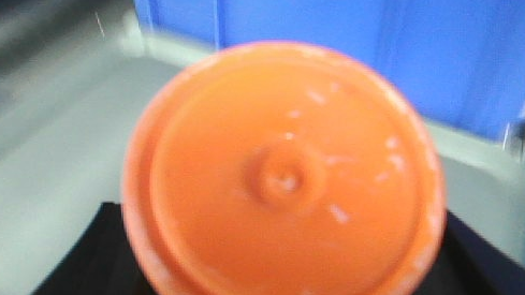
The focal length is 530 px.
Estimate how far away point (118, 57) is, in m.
0.463
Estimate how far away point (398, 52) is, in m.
0.370
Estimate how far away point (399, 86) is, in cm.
38.7
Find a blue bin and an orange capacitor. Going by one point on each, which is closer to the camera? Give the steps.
Blue bin: pixel (367, 2), depth ≈ 35.7 cm
Orange capacitor: pixel (281, 196), depth ≈ 8.2 cm
Compare the depths: 8.2 < 35.7
Closer to the camera: orange capacitor
